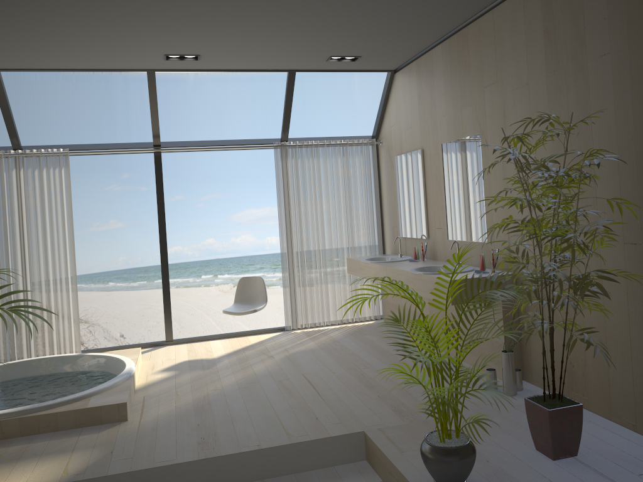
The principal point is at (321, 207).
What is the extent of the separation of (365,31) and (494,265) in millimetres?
2125

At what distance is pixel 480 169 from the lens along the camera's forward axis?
441 cm

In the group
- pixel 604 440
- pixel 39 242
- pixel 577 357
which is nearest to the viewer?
pixel 604 440

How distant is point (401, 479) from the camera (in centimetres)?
275

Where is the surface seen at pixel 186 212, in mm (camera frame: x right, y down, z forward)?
(-3884, 137, 15955)

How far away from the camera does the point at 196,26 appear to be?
417cm

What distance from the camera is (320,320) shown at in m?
6.19

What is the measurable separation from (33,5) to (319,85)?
43.3 feet

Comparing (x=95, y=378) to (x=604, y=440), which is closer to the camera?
(x=604, y=440)

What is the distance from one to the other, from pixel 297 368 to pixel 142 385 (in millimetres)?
1262

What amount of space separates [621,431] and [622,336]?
0.52 m

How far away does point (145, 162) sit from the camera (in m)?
15.7

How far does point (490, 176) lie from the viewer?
4270mm

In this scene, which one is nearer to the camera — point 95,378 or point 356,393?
point 356,393

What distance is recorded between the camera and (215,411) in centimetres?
378

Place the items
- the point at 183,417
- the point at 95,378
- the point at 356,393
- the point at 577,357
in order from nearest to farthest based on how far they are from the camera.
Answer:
1. the point at 577,357
2. the point at 183,417
3. the point at 356,393
4. the point at 95,378

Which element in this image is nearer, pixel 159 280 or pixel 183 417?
pixel 183 417

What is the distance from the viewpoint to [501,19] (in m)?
4.00

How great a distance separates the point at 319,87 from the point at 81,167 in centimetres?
701

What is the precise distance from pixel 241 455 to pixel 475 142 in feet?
9.44

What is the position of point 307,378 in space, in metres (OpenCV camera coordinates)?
(-0.11, 1.35, 4.39)

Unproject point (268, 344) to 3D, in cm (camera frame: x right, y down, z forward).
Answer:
(-54, 138, 563)

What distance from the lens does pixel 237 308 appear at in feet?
18.4
